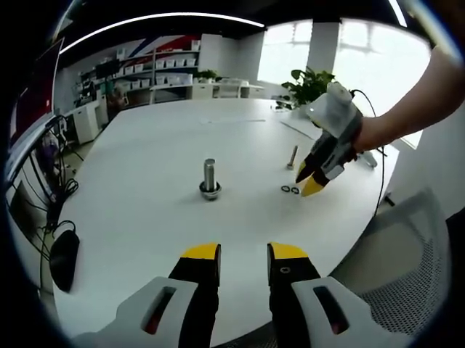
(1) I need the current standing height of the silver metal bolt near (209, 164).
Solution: 6.7 cm.
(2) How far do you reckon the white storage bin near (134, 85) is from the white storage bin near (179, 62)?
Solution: 159.0 cm.
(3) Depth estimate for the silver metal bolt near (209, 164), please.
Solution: 22.4 cm.
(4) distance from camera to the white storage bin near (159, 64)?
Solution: 329.3 cm.
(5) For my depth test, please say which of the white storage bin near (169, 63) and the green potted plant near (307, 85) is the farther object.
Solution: The white storage bin.
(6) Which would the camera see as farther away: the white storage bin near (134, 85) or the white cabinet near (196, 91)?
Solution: The white storage bin.
